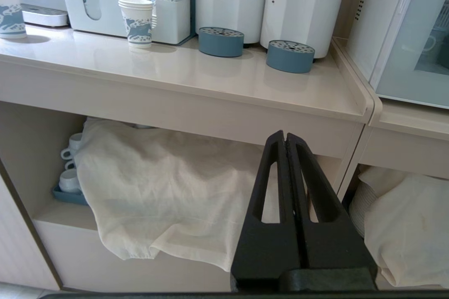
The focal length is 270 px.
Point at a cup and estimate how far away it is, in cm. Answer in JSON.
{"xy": [68, 152], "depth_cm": 87.0}
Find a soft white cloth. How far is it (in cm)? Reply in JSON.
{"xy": [166, 179], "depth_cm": 78.8}
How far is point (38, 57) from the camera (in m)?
0.522
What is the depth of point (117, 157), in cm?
81.2
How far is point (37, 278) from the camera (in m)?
0.948
